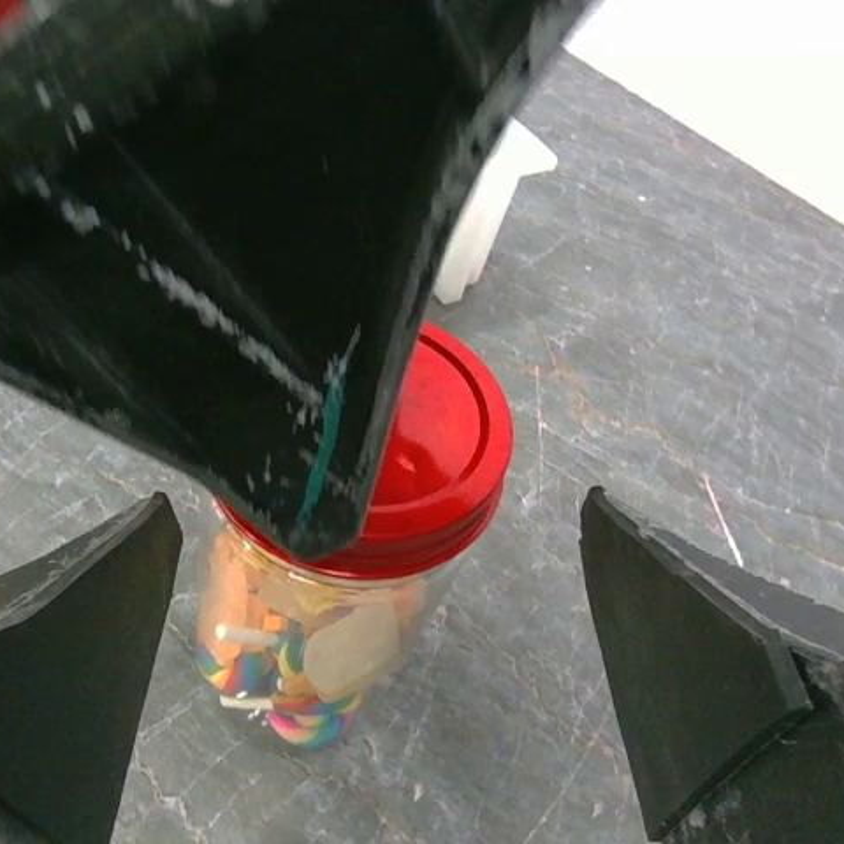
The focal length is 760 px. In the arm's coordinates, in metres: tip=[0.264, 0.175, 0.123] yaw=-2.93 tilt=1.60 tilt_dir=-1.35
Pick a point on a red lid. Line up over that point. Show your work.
Red lid: pixel (447, 452)
Where the gripper would land: (296, 717)
Error right in the image ~ 0.012 m
Error up in the image ~ 0.010 m
Image right, in the arm's axes = (cos(yaw), sin(yaw)) = (cos(-2.93), sin(-2.93)) = (-0.978, -0.210)
Image up, in the arm's axes = (-sin(yaw), cos(yaw)) = (0.210, -0.978)
Move = error right * image right + error up * image up = 0.012 * (-0.978, -0.210) + 0.010 * (0.210, -0.978) = (-0.010, -0.012) m
Target = tip + move = (0.264, 0.175) + (-0.010, -0.012) = (0.254, 0.163) m
Length of the move = sqrt((-0.010)**2 + (-0.012)**2) = 0.016 m
Already lined up (within 0.02 m)? 0.016 < 0.02, so yes
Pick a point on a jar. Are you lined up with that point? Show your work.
Jar: pixel (308, 625)
Where the gripper would land: (296, 717)
Error right in the image ~ -0.007 m
Error up in the image ~ -0.009 m, ignoring height (the point only appears above the landing spot because of the viewpoint)
Image right, in the arm's axes = (cos(yaw), sin(yaw)) = (cos(-2.93), sin(-2.93)) = (-0.978, -0.210)
Image up, in the arm's axes = (-sin(yaw), cos(yaw)) = (0.210, -0.978)
Move = error right * image right + error up * image up = -0.007 * (-0.978, -0.210) + (-0.009) * (0.210, -0.978) = (0.005, 0.010) m
Target = tip + move = (0.264, 0.175) + (0.005, 0.010) = (0.269, 0.185) m
Length of the move = sqrt(0.005**2 + 0.010**2) = 0.011 m
Lined up (within 0.02 m)? 0.011 < 0.02, so yes
